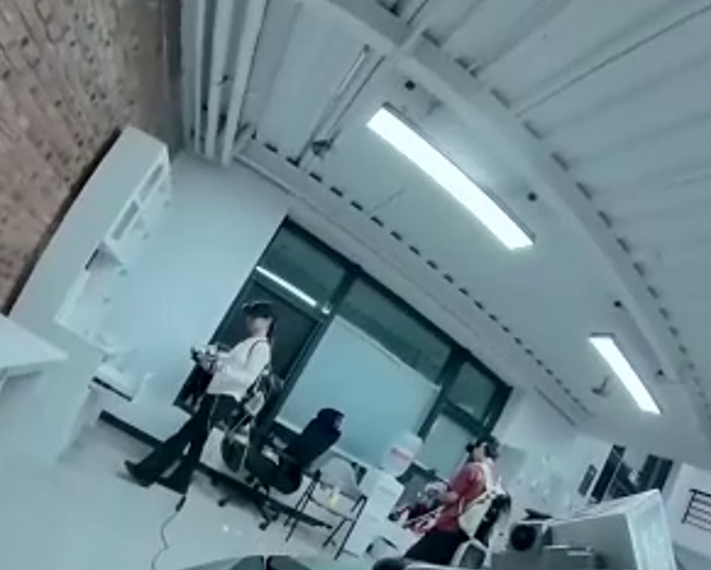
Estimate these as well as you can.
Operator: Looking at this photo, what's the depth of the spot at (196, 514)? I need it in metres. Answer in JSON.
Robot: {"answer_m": 2.06}
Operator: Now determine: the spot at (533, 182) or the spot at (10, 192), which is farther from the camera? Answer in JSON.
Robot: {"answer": "spot at (533, 182)"}
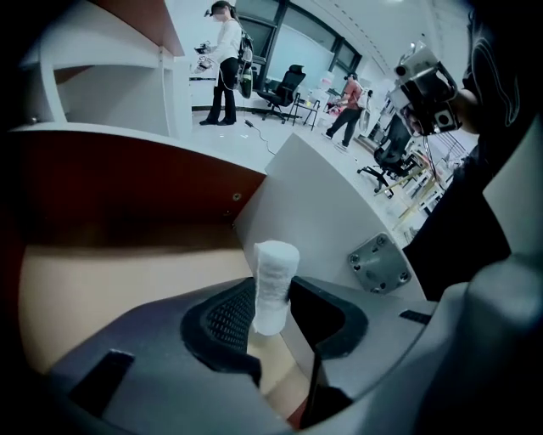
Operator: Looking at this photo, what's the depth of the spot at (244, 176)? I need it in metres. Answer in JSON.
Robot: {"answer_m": 0.16}
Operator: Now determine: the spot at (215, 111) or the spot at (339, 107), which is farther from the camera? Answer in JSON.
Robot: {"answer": "spot at (339, 107)"}
